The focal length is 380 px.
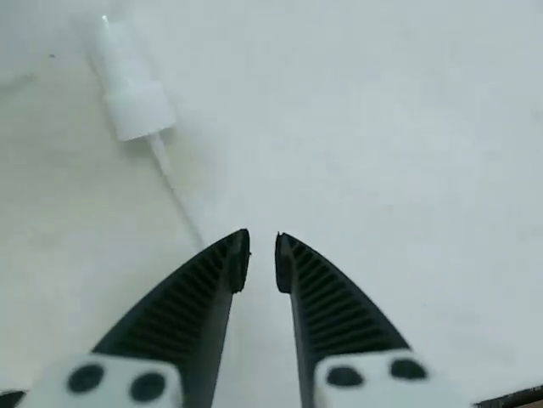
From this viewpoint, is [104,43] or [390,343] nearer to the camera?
[390,343]

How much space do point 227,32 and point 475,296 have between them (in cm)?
17.5

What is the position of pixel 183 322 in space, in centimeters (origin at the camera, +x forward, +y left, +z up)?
(9.4, 2.3, -2.9)

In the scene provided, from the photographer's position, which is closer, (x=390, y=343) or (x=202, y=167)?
(x=390, y=343)

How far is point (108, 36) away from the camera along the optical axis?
149mm

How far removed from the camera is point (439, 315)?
202 millimetres

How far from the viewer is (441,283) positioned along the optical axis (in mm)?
196

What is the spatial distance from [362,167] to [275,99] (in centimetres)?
5.0

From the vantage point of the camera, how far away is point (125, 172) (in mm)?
165

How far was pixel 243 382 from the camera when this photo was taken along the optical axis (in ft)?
0.677

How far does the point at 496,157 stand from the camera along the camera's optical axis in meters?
0.178

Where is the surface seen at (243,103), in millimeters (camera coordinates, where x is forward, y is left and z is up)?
(161, 15, 42)

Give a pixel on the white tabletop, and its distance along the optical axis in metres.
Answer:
(407, 128), 0.170 metres

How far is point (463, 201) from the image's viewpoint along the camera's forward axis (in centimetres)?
18.3

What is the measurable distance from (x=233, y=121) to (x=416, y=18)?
0.282 ft

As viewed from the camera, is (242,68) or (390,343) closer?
(390,343)

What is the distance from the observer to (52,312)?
0.605 feet

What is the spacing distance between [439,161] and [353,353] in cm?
12.0
